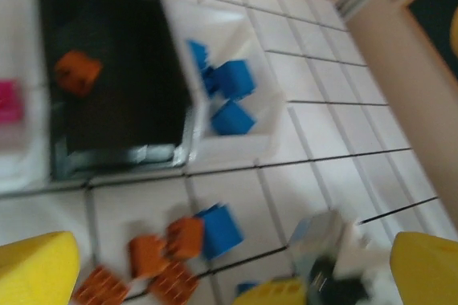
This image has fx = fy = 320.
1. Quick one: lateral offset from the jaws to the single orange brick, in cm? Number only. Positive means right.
-14
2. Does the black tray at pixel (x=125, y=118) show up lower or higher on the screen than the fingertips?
higher
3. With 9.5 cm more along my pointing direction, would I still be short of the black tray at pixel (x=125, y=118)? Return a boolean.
true
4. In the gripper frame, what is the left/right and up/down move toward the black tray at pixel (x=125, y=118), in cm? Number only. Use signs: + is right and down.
-11, 6
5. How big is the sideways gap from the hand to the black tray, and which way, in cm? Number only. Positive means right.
-11
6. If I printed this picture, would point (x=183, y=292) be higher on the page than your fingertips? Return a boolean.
false
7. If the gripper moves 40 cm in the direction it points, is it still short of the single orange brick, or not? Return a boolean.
false
